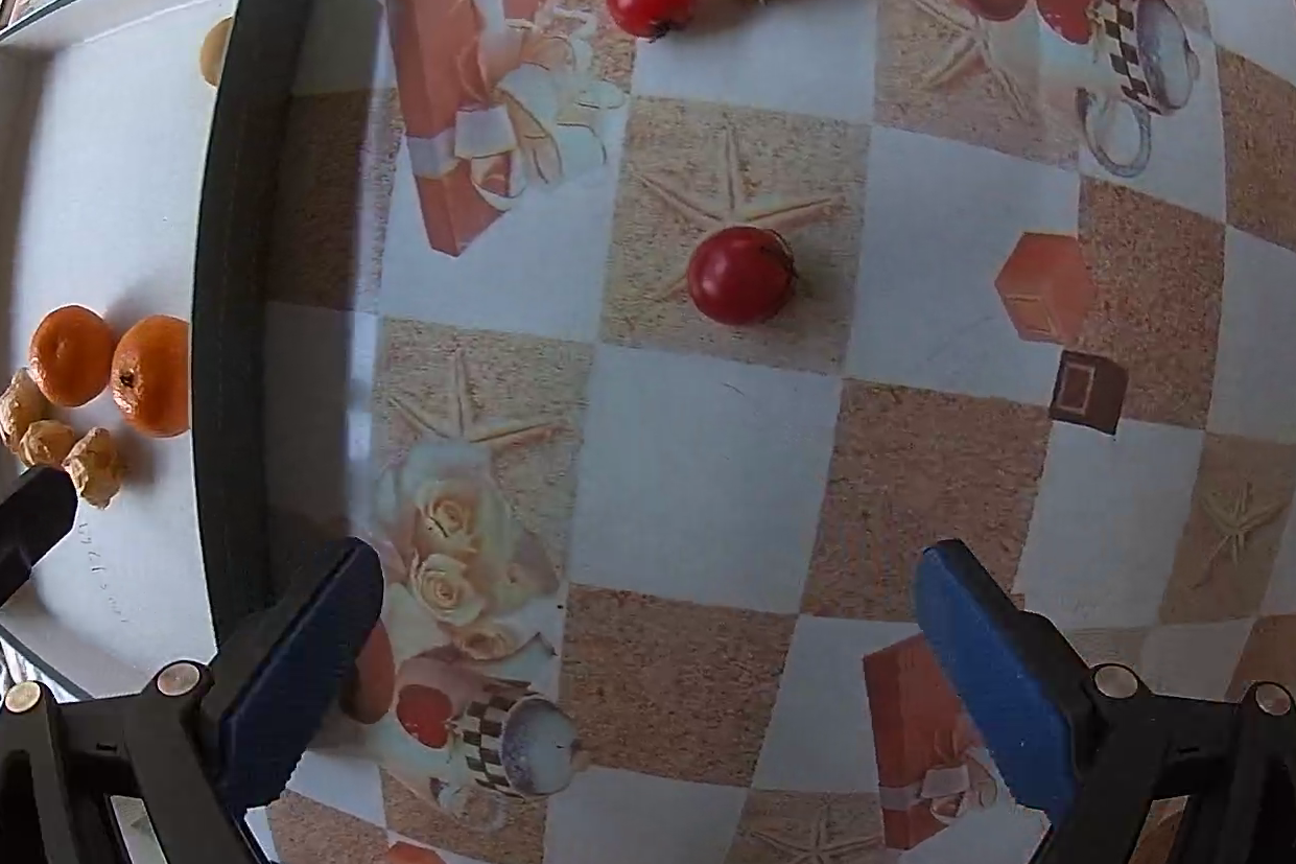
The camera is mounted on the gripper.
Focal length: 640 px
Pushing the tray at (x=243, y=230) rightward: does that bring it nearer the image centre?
Yes
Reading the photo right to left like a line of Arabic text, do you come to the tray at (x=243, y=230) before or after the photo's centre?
After
